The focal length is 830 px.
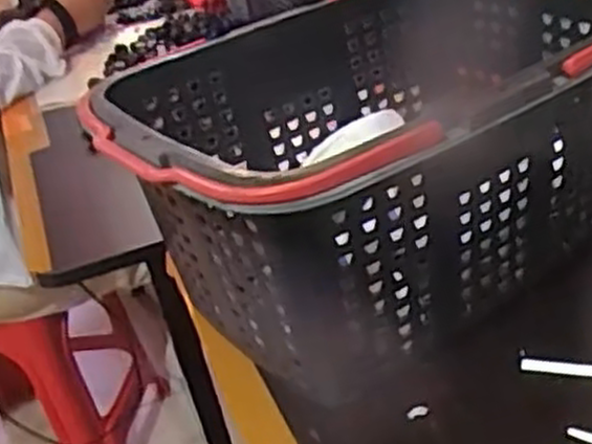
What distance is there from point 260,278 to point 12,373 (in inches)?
52.14

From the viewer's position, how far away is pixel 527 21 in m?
0.70

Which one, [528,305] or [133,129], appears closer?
[133,129]

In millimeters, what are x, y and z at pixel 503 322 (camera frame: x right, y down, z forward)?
(150, 72, 586)

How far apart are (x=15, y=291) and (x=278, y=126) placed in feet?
2.30

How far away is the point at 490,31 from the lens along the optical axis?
71.3 centimetres

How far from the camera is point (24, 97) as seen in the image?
1.18 meters

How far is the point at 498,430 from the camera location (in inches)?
19.59

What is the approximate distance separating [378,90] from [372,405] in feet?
1.01

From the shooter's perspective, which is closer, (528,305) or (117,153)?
(117,153)

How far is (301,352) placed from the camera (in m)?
0.53

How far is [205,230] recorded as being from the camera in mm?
528

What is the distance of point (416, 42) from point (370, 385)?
12.70 inches

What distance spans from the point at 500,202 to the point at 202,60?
25.9cm

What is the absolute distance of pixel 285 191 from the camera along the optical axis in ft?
1.43

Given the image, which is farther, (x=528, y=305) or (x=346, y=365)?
(x=528, y=305)

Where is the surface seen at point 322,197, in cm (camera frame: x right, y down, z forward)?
(1.4, -1.3, 44.1)

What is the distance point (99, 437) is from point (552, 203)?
0.99 meters

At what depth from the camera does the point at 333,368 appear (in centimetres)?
53.5

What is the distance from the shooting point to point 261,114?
704 mm

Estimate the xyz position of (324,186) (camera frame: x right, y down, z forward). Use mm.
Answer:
(16, -18, 443)
